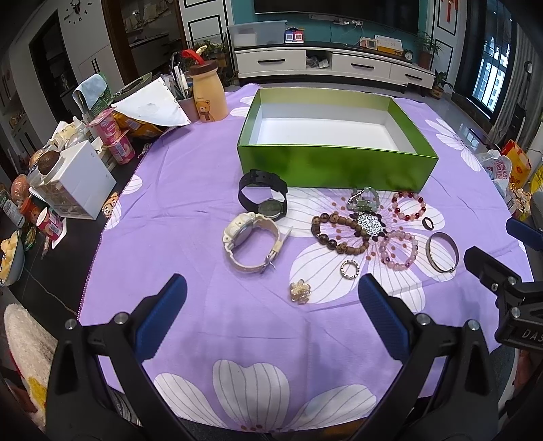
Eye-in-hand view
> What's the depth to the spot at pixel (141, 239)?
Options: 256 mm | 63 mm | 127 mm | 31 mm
256 mm
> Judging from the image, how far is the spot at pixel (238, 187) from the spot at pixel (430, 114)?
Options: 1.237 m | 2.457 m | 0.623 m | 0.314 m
0.623 m
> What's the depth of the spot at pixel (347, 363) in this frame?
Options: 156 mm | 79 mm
156 mm
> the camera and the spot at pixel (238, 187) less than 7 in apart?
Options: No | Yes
No
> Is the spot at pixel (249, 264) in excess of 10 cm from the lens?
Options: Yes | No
Yes
